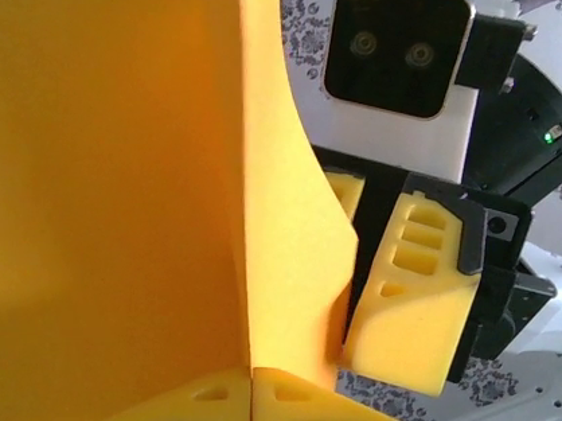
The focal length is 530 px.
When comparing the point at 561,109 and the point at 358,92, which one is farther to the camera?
the point at 561,109

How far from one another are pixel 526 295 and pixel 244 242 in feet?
0.84

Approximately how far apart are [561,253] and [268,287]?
732mm

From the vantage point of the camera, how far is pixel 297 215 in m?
0.10

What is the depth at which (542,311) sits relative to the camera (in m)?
0.31

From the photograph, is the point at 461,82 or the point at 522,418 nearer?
the point at 461,82

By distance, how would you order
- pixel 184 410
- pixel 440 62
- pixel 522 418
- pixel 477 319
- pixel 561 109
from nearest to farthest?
pixel 184 410
pixel 440 62
pixel 477 319
pixel 561 109
pixel 522 418

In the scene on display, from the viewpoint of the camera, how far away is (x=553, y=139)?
0.24 metres

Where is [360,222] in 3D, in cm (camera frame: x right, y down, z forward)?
(2.8, 0.4, 18.7)

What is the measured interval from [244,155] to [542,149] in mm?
210

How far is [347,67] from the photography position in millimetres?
178

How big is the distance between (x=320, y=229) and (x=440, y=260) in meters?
0.04

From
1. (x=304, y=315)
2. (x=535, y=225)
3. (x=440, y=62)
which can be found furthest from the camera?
(x=535, y=225)

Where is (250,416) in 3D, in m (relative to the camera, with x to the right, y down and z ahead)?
(-0.004, 0.028, 0.073)

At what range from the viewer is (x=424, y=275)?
130 millimetres

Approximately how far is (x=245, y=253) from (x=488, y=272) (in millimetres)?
129

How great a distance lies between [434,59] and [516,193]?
0.399 feet

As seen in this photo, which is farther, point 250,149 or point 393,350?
point 393,350

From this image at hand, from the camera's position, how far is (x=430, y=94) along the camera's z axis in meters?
0.18

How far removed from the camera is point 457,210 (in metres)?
0.16

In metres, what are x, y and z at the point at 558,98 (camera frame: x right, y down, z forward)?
(0.121, -0.049, 0.236)

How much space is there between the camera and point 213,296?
0.14 m

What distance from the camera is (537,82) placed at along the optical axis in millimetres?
237
